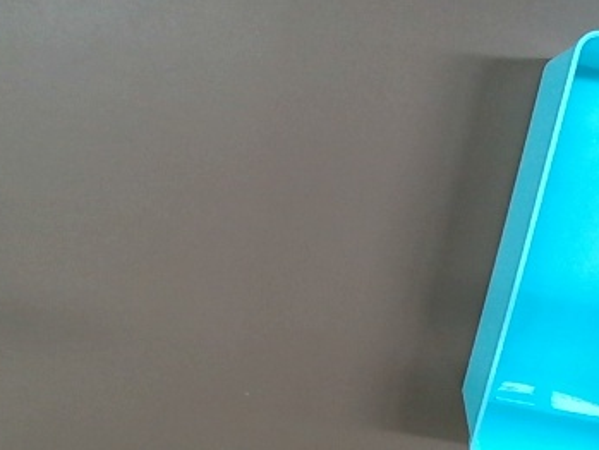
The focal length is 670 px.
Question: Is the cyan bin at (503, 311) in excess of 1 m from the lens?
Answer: No

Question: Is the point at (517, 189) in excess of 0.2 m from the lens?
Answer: Yes

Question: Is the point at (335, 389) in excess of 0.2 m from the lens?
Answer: Yes

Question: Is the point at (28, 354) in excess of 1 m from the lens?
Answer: No

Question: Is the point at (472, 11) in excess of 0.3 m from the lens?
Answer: Yes

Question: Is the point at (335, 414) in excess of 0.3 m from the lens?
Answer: Yes

